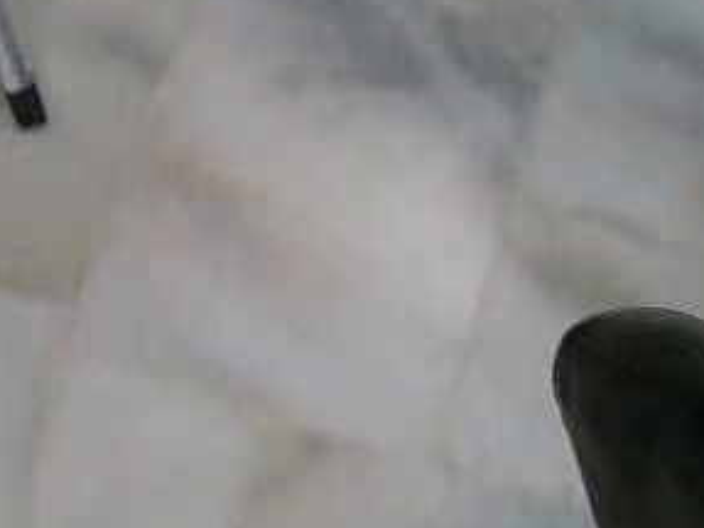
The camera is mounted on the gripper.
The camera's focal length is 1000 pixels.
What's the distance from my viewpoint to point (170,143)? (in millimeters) 701 millimeters.
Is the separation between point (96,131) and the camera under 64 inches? yes
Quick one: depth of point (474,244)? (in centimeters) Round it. 71 centimeters or so.
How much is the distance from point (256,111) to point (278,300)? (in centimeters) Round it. About 14 centimeters, straight-line.
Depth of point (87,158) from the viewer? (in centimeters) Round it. Close to 69 centimeters.
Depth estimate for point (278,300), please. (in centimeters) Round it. It's about 68 centimeters away.
